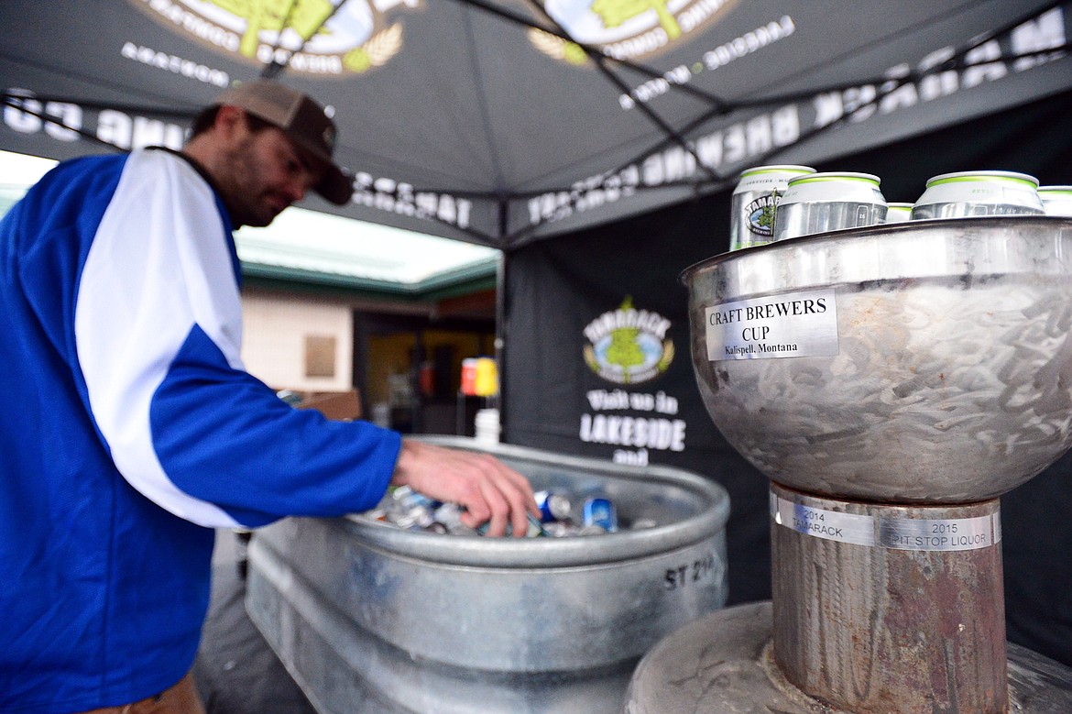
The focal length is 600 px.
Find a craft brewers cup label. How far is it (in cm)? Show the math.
Pixel: (774, 327)
Edges: (706, 335), (836, 321)
Size in the image = √((836 - 706)² + (335 - 321)²) = 131 px
Actual size ≈ 7.5 cm
Distance = focal length × actual size / size in the image = 600 × 7.5 / 131 = 34.4 cm
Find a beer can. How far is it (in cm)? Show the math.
Pixel: (979, 195)
Edges: (915, 202), (1038, 192)
Size in the image = √((1038 - 915)² + (202 - 192)²) = 123 px
Actual size ≈ 7.1 cm
Distance = focal length × actual size / size in the image = 600 × 7.1 / 123 = 34.6 cm
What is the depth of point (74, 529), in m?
0.479
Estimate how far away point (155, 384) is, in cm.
43.9
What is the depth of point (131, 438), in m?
0.431
